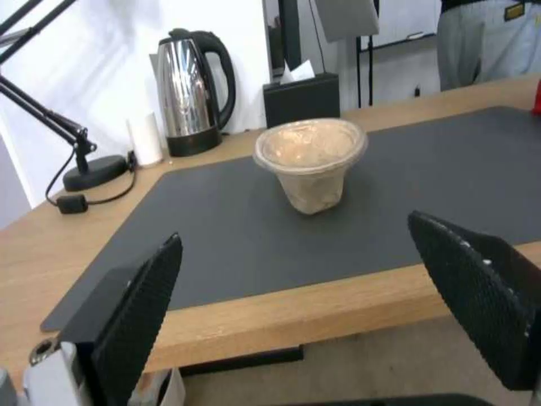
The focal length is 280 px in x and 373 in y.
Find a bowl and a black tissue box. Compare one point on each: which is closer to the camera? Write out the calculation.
Bowl: pixel (310, 154), depth: about 44.4 cm
Black tissue box: pixel (313, 97), depth: about 72.0 cm
Comparison: 44.4 < 72.0
Closer: bowl
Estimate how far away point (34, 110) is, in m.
0.62
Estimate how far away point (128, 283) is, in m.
0.09
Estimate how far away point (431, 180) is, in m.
0.38
